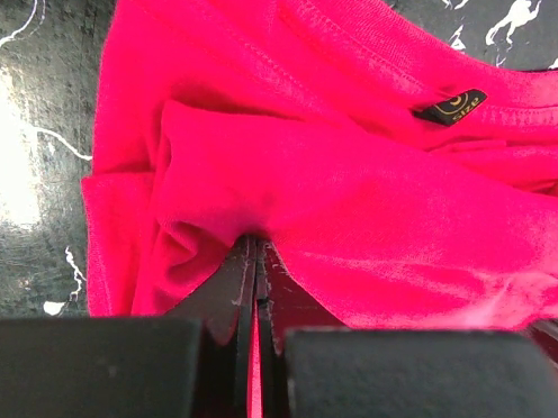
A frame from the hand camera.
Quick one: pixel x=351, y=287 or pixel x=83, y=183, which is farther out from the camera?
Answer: pixel x=351, y=287
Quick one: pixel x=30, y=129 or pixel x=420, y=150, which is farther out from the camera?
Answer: pixel x=420, y=150
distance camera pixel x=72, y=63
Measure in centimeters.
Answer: 11.9 cm
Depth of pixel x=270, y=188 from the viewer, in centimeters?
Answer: 12.2 cm
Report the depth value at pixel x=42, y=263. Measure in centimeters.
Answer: 13.8 cm
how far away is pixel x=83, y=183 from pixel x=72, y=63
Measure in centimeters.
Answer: 3.4 cm
